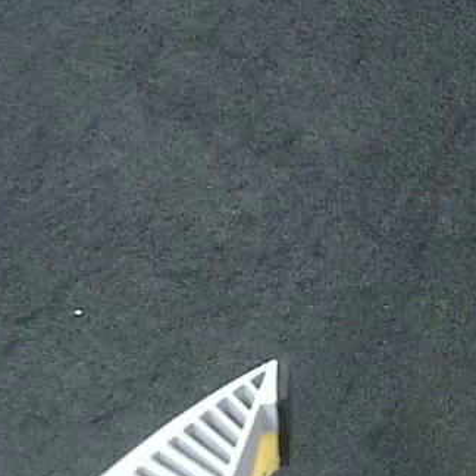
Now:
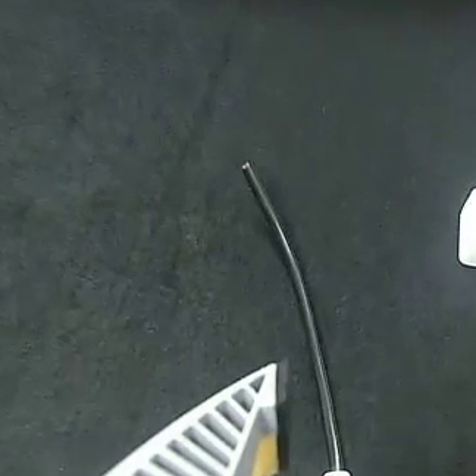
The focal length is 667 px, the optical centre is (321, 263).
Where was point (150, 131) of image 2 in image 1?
[430, 96]
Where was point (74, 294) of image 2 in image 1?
[319, 243]
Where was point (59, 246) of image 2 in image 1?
[316, 188]
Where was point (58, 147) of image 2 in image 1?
[337, 87]
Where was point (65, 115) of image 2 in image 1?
[351, 56]
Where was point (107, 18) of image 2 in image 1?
out of view
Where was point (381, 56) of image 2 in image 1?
out of view
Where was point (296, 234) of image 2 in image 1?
out of view
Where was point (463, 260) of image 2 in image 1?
out of view
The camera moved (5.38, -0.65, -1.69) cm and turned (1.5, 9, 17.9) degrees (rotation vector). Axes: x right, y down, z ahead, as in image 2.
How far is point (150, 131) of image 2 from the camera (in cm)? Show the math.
In image 1: (430, 96)
Lens distortion: small
Corrected for the turn = (430, 96) rotated by (-1.5, -9, -17.9) degrees = (273, 106)
Shift in x = 273 - 150 = 123 px
Pixels from centre = 273 - 321 = -48 px
Depth = (focal length × move right - pixels from centre × move ahead) / shift = (667 × 5.38 - (-48) × (-1.69)) / 123 = (3588.46 - 81.12) / 123 = 3507.34 / 123 = 28.5 cm
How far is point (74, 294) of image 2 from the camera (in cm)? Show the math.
In image 1: (319, 243)
Lens distortion: small
Corrected for the turn = (319, 243) rotated by (-1.5, -9, -17.9) degrees = (212, 278)
Shift in x = 212 - 74 = 138 px
Pixels from centre = 212 - 321 = -109 px
Depth = (focal length × move right - pixels from centre × move ahead) / shift = (667 × 5.38 - (-109) × (-1.69)) / 138 = (3588.46 - 184.21) / 138 = 3404.25 / 138 = 24.7 cm
